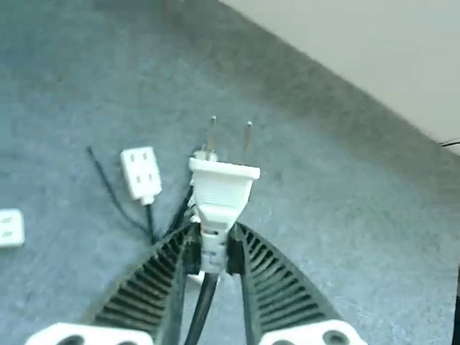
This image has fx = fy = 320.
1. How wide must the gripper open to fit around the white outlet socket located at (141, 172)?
My estimate is 3.2 cm.
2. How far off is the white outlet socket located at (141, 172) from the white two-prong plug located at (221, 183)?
The distance is about 22.2 cm.
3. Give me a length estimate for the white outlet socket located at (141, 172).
close to 5.8 cm
